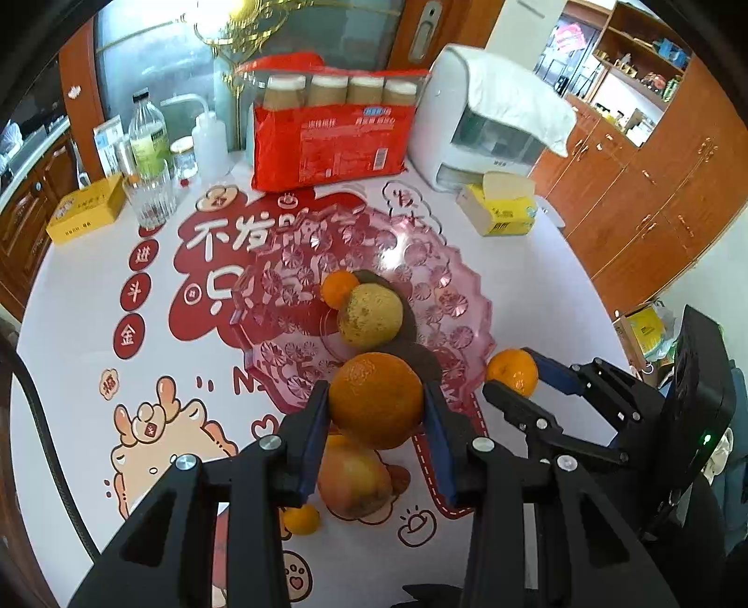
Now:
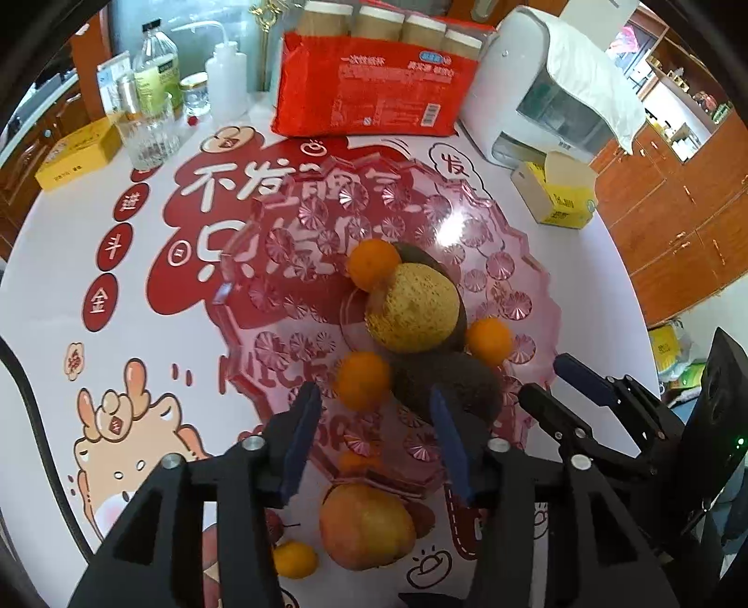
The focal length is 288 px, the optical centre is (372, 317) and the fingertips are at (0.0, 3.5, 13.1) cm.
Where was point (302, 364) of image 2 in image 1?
[295, 364]
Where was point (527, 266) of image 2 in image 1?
[462, 273]
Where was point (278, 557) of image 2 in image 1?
[287, 515]
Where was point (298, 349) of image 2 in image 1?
[291, 353]
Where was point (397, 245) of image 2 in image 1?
[357, 273]
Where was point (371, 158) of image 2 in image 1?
[331, 208]
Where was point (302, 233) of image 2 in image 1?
[286, 272]
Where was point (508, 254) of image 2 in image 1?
[445, 267]
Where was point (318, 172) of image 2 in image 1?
[292, 225]
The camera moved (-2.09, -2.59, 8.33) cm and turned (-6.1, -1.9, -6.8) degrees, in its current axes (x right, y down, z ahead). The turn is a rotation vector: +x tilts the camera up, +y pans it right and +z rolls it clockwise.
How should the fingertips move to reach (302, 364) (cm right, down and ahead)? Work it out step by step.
Same point in image 1: (295, 364)
Lens distortion: small
With the camera's turn undone = (295, 364) rotated by (6.1, 1.9, 6.8) degrees = (303, 324)
Disparity in y = 324 - 364 = -40 px
Pixels from centre = 324 - 317 = 7 px
Depth = (focal length · move down - pixels from centre · move ahead) / disparity = (288 · (-2.59) - 7 · 8.33) / (-40) = (-745.92 - 58.31) / (-40) = -804.23 / (-40) = 20.1 cm
Right of the camera ≈ -5.0 cm
Down from the camera ≈ 3.4 cm
From the fingertips = (right, down, depth) - fingertips = (-5.0, 3.4, 20.1) - (0.0, 3.5, 13.1) = (-5.0, -0.1, 7.0) cm
Between the fingers? no
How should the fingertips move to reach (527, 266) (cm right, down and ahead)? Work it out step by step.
Same point in image 1: (462, 273)
Lens distortion: too large to triangulate
Estimated depth ≈ 24.6 cm
Right of the camera ≈ 14.9 cm
Down from the camera ≈ -4.9 cm
From the fingertips = (right, down, depth) - fingertips = (14.9, -4.9, 24.6) - (0.0, 3.5, 13.1) = (14.9, -8.4, 11.5) cm
Between the fingers? no
